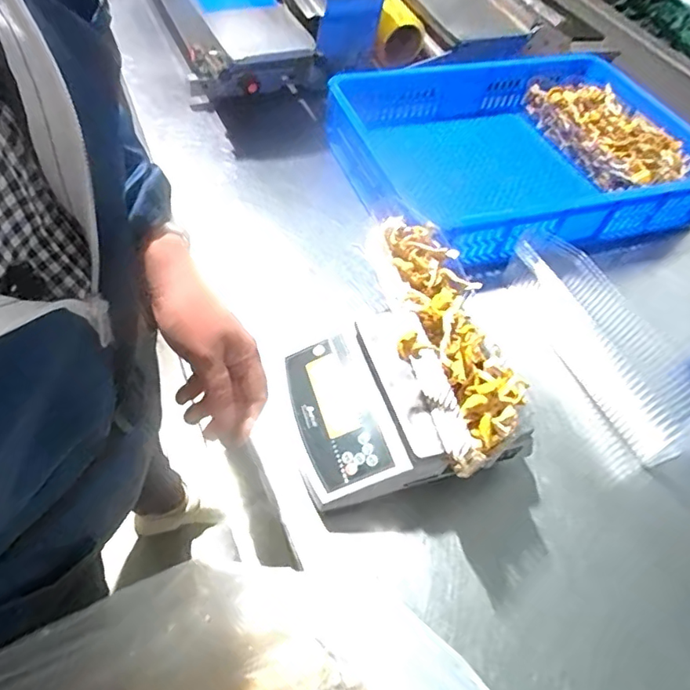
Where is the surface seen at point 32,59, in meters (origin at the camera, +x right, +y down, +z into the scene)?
(-0.093, -0.085, 0.153)

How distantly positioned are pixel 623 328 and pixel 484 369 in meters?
0.34

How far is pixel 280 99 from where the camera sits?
113.1 centimetres

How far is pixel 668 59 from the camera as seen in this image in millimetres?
1747

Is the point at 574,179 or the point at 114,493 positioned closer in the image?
the point at 114,493

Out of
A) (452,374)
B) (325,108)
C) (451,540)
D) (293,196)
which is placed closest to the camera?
(452,374)

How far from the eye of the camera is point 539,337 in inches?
31.19

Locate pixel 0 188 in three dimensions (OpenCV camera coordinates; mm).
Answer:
(-106, -48, 158)

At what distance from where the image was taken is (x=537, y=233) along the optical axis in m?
0.85

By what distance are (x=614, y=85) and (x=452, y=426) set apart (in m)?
0.89

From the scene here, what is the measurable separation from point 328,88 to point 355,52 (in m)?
0.16

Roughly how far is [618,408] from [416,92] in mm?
719

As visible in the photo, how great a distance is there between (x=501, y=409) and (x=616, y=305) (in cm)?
35.6

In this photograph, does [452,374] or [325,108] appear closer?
[452,374]

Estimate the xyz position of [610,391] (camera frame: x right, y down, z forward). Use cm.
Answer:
(33.3, 5.8, 73.4)

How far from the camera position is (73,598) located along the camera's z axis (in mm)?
370

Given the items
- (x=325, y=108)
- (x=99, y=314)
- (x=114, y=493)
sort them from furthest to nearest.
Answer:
(x=325, y=108) > (x=114, y=493) > (x=99, y=314)

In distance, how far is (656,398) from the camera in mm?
714

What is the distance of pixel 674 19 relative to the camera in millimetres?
2318

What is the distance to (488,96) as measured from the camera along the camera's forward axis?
116.5 centimetres

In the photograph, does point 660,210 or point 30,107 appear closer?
point 30,107

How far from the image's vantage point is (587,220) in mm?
892

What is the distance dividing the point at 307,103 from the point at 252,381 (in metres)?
0.82
